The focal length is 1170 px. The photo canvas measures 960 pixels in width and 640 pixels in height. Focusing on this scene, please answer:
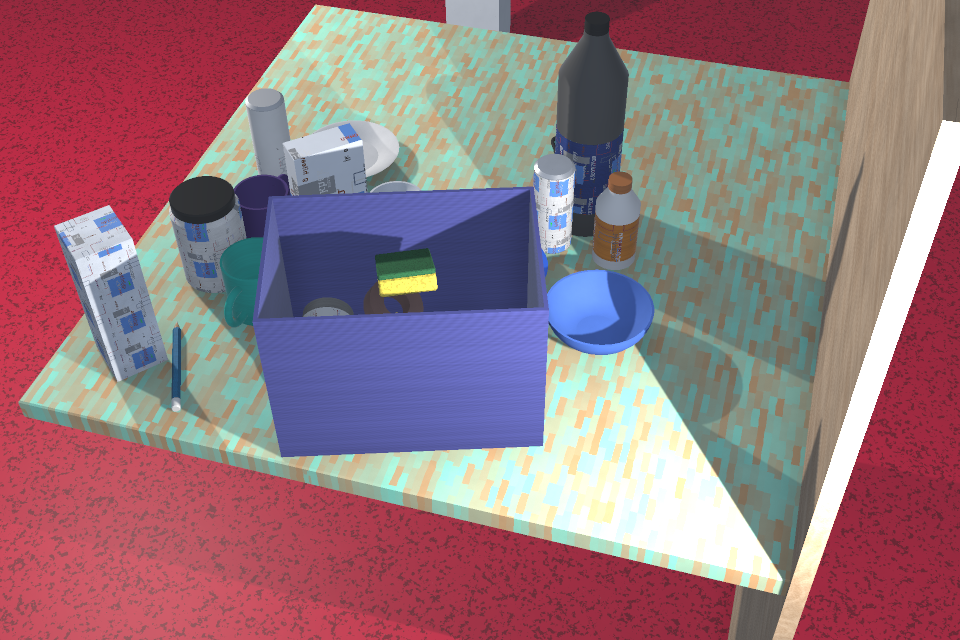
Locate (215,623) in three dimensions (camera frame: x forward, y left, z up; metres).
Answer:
(2.214, 0.502, -0.577)

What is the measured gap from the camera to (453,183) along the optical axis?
1680 millimetres

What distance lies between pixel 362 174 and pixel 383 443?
14.38 inches

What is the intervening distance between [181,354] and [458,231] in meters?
0.385

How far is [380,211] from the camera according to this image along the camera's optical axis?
133.4cm

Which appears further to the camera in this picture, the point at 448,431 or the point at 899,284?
the point at 448,431

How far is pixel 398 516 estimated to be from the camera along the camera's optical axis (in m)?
2.382

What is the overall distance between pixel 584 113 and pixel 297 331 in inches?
19.38

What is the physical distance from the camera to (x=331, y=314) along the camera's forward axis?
1.341 metres

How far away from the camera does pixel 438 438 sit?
132.1cm

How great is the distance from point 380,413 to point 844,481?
19.56 inches

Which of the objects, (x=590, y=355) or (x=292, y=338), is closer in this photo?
(x=292, y=338)

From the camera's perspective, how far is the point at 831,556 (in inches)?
90.68

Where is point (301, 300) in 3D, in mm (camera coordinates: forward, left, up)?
(1429, 219, 24)

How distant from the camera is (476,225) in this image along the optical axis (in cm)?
135.6

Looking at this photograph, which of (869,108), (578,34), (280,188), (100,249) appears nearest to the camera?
(100,249)

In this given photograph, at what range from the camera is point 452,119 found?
5.875 ft

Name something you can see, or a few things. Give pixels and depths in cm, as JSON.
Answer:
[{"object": "can", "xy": [554, 201], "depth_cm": 150.1}, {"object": "pencil", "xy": [176, 368], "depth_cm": 141.8}]
